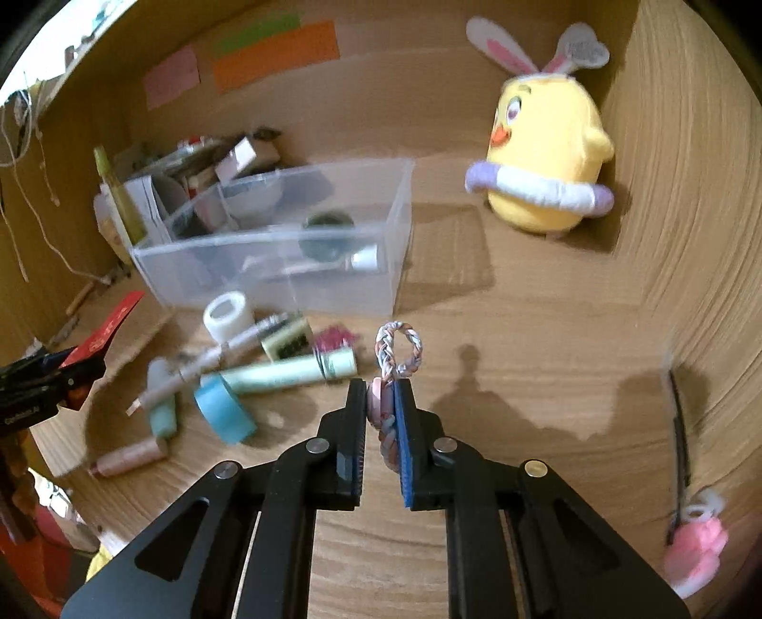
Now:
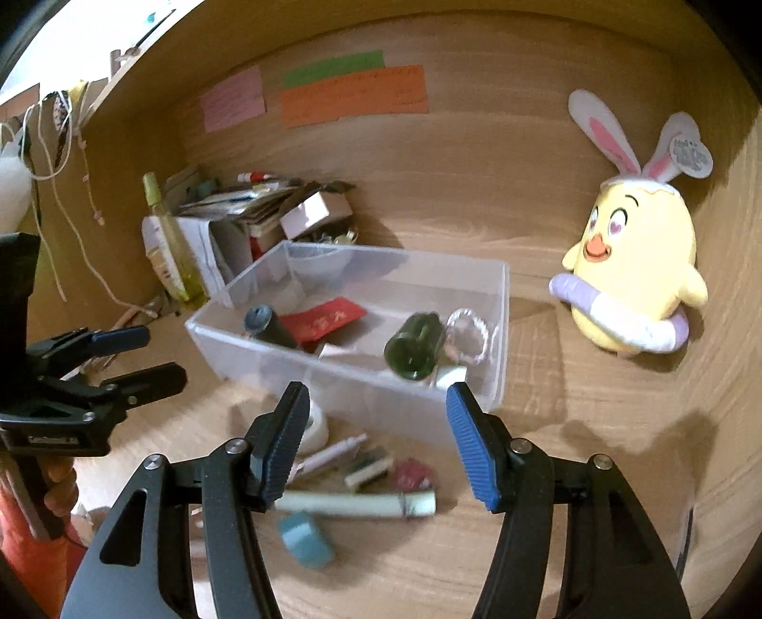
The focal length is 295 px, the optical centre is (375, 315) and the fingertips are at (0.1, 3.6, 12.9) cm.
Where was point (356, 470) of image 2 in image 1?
[272, 333]
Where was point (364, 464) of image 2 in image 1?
[279, 328]
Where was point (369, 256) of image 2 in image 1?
[295, 184]
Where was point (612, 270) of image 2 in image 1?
[513, 147]
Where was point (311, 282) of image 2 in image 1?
[245, 218]
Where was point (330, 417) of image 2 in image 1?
[258, 311]
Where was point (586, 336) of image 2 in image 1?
[507, 220]
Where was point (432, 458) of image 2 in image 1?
[356, 327]
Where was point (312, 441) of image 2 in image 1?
[234, 326]
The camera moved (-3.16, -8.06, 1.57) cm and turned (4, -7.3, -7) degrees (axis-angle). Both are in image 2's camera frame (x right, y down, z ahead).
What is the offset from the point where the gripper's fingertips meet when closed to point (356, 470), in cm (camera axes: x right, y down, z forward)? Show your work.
Match in image 1: (272, 333)
Lens distortion: too large to triangulate
Estimated depth: about 16.9 cm
Right of the camera: about -1.2 cm
Down from the camera: about 9.9 cm
From the fingertips = (right, down, depth) - fingertips = (-1.2, 9.9, 16.9) - (0.1, 3.6, 12.9) = (-1.3, 6.3, 4.0) cm
Between the fingers? no
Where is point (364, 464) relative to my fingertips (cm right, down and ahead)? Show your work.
Match in image 1: (279, 328)
Lens distortion: too large to triangulate
Estimated depth: about 17.2 cm
Right of the camera: about -0.7 cm
Down from the camera: about 9.6 cm
From the fingertips = (right, down, depth) - fingertips = (-0.7, 9.6, 17.2) - (0.1, 3.6, 12.9) = (-0.8, 6.0, 4.3) cm
Between the fingers? no
